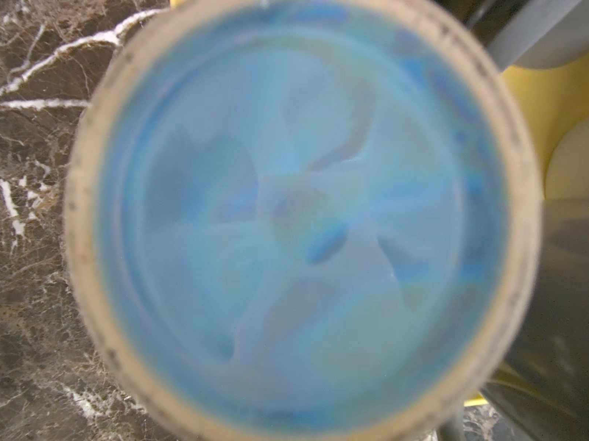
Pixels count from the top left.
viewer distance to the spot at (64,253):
17 centimeters
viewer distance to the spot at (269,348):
5 centimeters
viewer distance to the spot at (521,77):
14 centimeters
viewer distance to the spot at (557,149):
14 centimeters
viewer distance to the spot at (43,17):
17 centimeters
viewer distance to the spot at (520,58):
14 centimeters
